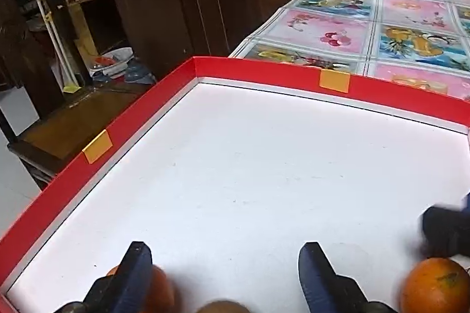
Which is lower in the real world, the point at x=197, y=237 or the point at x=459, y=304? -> point at x=197, y=237
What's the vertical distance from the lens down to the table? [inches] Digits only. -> 5.6
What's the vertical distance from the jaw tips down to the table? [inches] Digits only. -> 1.2
